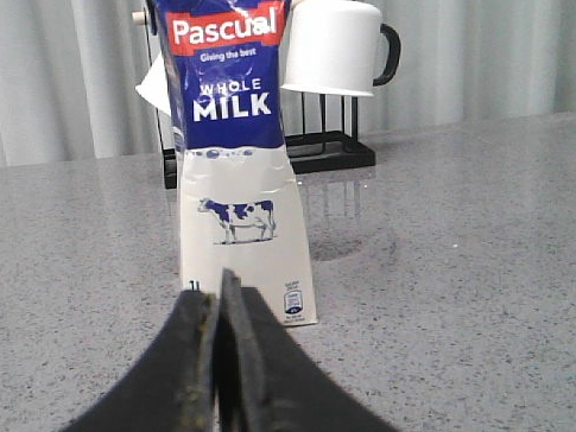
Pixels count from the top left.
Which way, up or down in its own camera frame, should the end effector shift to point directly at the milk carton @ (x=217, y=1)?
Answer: up
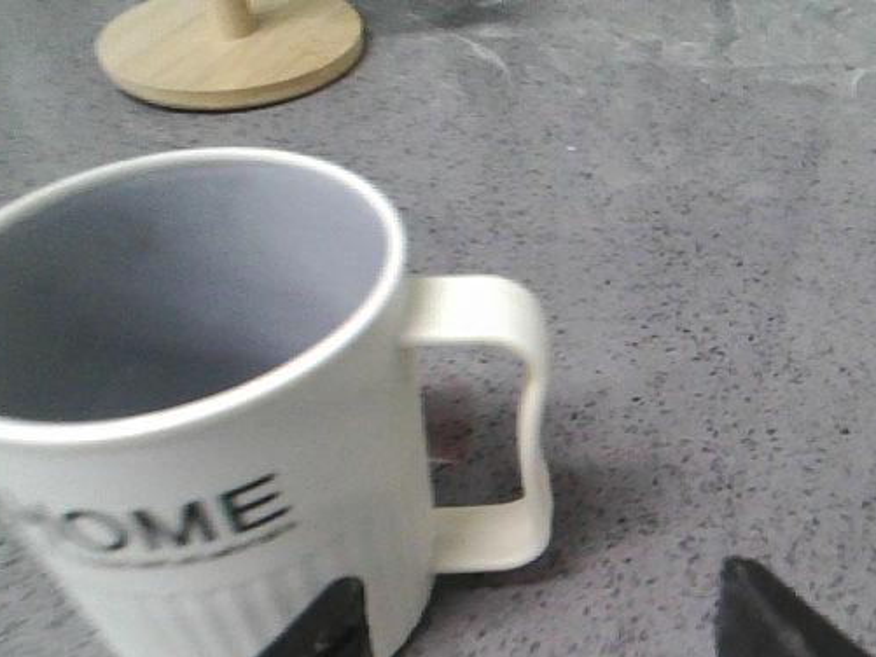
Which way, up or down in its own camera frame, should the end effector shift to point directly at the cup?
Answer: up
